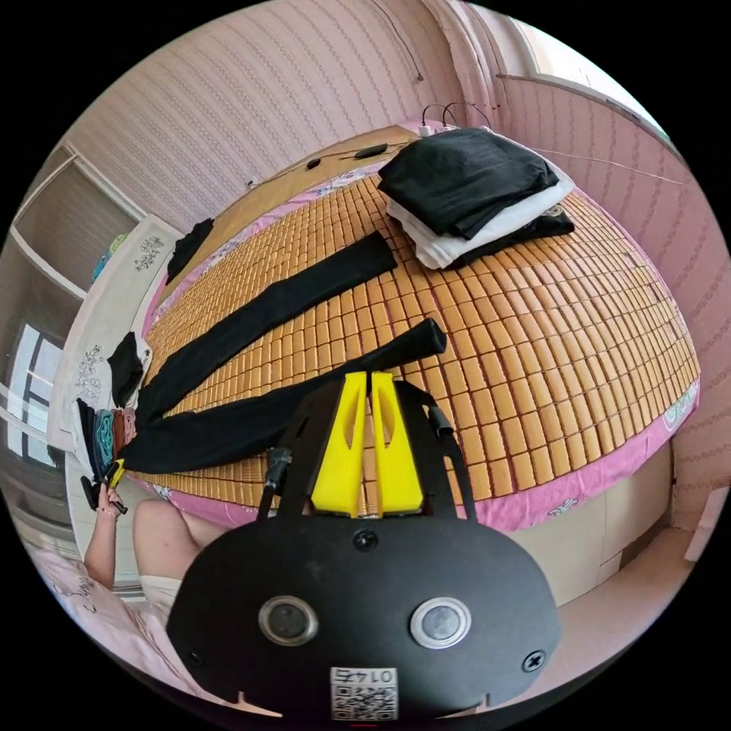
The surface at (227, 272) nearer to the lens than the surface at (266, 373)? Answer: No.
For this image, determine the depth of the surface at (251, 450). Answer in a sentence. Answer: Its depth is about 257 millimeters.
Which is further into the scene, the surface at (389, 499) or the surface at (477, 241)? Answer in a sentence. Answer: That's the surface at (477, 241).
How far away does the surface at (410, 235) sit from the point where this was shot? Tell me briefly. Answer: Depth: 266 millimeters.
